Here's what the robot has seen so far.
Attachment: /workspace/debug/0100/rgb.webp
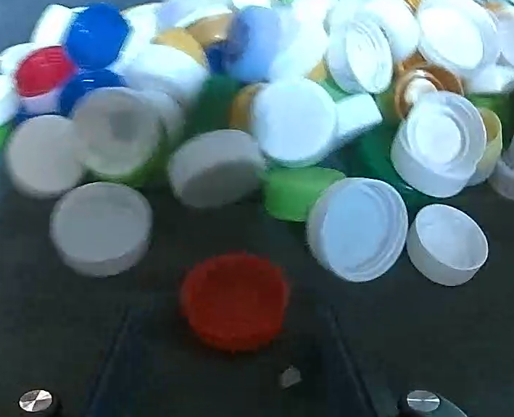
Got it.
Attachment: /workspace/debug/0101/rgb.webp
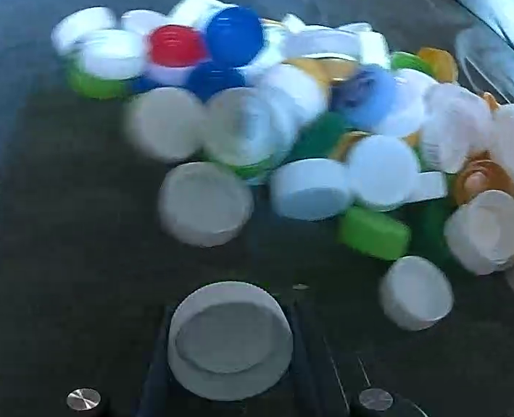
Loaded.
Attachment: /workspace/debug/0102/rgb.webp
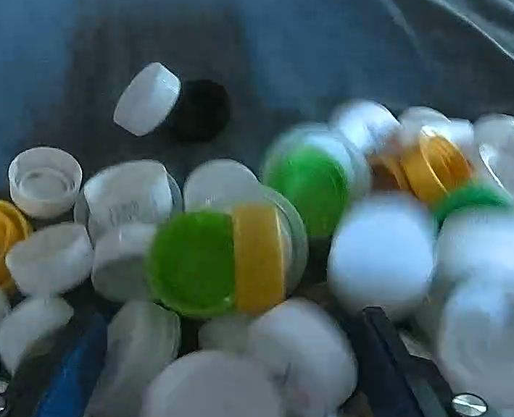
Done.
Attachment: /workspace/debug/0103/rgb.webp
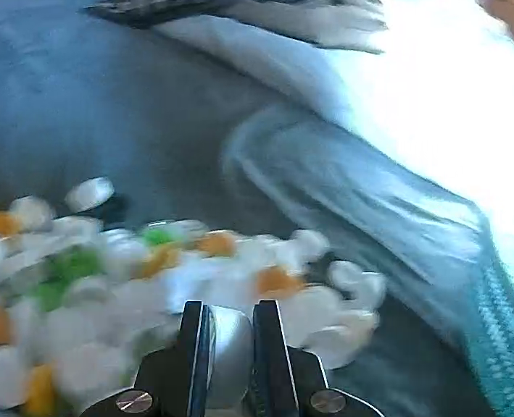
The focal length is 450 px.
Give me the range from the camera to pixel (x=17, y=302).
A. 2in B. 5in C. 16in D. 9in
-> D
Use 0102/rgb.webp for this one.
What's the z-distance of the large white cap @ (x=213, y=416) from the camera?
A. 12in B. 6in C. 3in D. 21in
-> C
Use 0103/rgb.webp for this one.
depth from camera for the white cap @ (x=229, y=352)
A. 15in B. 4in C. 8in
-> B
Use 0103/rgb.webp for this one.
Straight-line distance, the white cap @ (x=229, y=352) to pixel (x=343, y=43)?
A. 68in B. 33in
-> B
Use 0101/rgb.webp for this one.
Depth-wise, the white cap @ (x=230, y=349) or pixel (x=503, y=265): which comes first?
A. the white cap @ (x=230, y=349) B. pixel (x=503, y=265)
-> A
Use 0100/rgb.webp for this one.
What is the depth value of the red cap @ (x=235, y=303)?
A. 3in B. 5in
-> B
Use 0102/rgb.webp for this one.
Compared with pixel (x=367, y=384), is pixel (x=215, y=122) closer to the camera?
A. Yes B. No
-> B
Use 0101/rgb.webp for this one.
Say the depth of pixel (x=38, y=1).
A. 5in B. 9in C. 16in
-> B
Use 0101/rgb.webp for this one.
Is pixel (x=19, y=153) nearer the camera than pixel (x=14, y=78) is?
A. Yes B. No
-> A
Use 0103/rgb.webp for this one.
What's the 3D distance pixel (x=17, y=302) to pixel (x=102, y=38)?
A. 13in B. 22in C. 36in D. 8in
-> B
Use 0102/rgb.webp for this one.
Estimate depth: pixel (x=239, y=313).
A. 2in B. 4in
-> B
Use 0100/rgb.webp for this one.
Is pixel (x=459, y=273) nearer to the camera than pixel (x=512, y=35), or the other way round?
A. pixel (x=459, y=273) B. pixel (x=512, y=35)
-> A
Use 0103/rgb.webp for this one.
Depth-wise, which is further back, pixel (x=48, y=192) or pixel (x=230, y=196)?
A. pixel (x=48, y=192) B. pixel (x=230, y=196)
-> B
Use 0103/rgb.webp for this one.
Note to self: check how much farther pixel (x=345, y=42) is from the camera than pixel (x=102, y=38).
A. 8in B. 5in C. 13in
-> A
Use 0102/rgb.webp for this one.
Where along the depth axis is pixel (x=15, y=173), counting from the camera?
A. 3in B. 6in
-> B
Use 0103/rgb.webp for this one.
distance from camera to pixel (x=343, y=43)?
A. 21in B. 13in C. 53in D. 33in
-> D
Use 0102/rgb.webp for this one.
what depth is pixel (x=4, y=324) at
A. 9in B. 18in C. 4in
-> C
